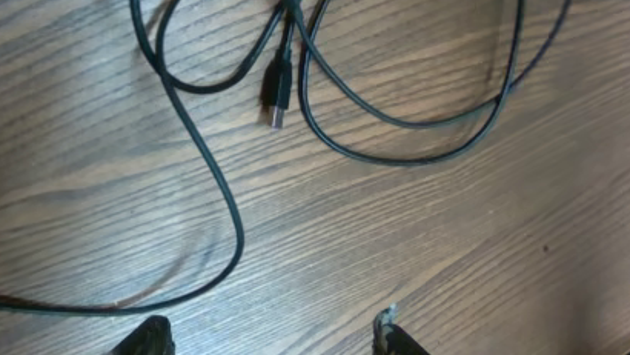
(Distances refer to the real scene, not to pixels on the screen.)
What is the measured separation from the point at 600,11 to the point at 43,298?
0.450 metres

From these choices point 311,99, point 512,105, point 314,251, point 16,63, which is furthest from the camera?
point 512,105

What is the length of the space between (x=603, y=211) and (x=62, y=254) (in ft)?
1.463

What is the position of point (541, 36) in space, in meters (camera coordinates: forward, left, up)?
(0.387, -0.171, 0.107)

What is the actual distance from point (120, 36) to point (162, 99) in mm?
40

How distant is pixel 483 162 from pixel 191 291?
237 millimetres

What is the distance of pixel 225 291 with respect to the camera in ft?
1.063

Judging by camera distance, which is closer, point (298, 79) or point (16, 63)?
point (16, 63)

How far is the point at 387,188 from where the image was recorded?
0.360 m

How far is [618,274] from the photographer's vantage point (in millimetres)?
497

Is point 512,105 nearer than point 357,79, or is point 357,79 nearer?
point 357,79

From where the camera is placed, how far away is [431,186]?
1.234 ft

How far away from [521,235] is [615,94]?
5.71 inches

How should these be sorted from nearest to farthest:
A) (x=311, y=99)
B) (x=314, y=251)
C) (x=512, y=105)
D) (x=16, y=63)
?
1. (x=16, y=63)
2. (x=311, y=99)
3. (x=314, y=251)
4. (x=512, y=105)

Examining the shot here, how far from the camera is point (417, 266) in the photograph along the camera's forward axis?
38.9cm

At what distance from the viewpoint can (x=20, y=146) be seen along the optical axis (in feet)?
0.829

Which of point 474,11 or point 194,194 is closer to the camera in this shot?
point 194,194

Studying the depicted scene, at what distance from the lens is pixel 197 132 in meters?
0.290

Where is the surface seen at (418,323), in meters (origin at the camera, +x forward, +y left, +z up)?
(0.404, -0.081, -0.116)

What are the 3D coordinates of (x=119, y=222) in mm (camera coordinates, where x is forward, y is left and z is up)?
(284, 115, -26)

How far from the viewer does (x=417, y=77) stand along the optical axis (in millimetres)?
349

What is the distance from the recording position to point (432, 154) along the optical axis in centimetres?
37.0

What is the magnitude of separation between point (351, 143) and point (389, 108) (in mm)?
37
